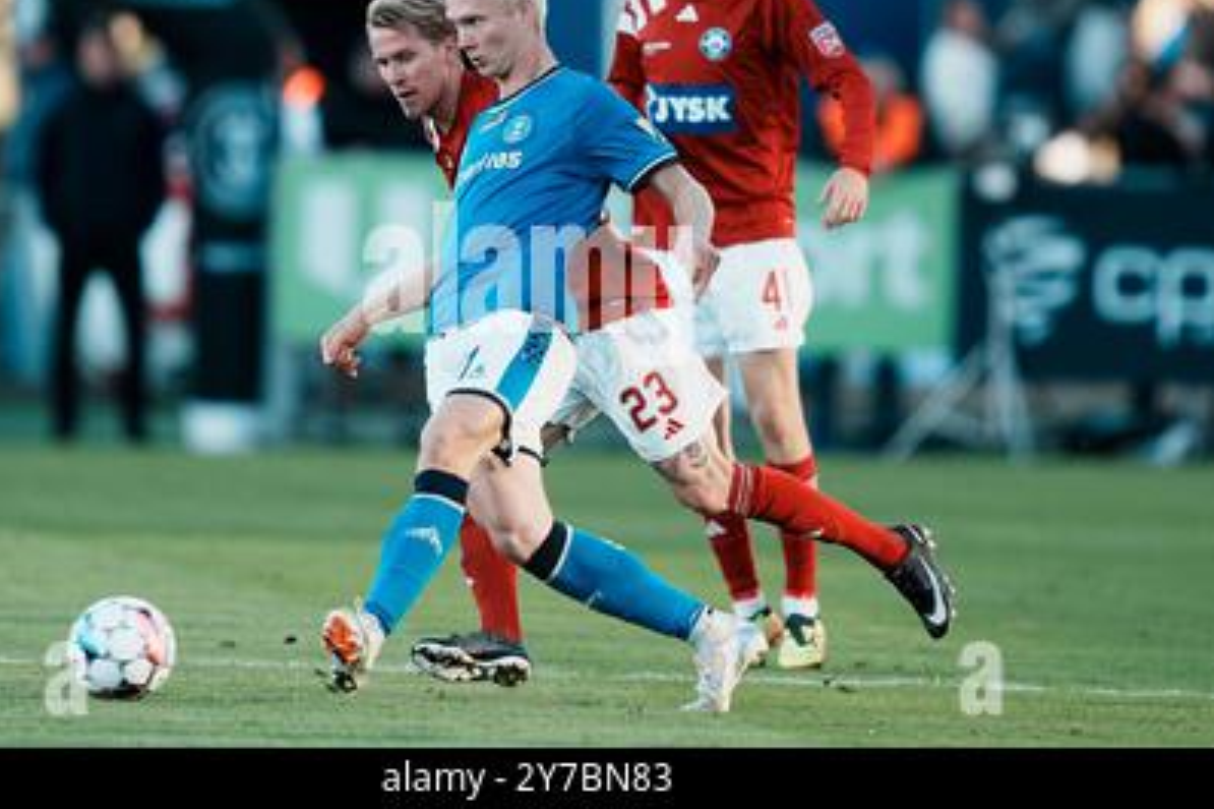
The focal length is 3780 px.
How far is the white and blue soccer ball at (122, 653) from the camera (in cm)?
973.4
